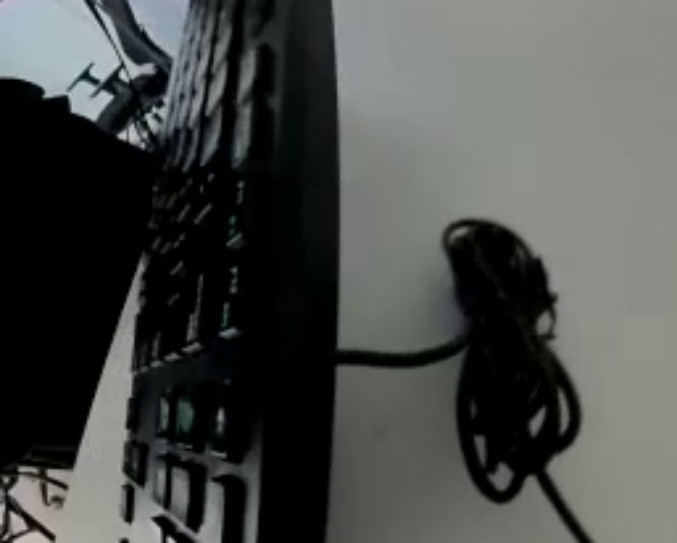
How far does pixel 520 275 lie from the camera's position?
0.448ft

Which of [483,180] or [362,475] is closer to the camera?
[362,475]

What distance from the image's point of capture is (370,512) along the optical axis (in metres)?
0.114

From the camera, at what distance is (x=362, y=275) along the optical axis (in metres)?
0.168

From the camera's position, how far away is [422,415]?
0.126m

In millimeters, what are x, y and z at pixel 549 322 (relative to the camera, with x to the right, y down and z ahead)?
(67, 13, 124)

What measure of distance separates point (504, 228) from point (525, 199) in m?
0.015

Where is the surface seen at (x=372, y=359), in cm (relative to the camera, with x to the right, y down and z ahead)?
(1.3, 3.1, 14.5)

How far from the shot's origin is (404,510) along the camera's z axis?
110 millimetres

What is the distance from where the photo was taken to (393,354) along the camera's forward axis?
0.466ft

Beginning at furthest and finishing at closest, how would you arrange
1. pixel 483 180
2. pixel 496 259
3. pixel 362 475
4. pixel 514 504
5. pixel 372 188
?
1. pixel 372 188
2. pixel 483 180
3. pixel 496 259
4. pixel 362 475
5. pixel 514 504

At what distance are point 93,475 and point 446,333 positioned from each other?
0.210 meters

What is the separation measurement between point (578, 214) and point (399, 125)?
99mm

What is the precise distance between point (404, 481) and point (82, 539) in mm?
200

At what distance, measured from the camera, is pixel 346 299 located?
0.166m

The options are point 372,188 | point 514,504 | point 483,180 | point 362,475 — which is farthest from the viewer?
point 372,188

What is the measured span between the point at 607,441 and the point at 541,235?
0.232ft

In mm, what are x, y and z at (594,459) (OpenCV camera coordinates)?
(73, 46, 97)

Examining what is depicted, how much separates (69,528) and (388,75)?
1.105 ft

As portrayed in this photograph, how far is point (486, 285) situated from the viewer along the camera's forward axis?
0.455ft

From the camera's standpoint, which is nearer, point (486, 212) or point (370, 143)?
point (486, 212)

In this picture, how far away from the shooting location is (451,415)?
122mm

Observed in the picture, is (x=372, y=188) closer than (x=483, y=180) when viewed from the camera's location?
No
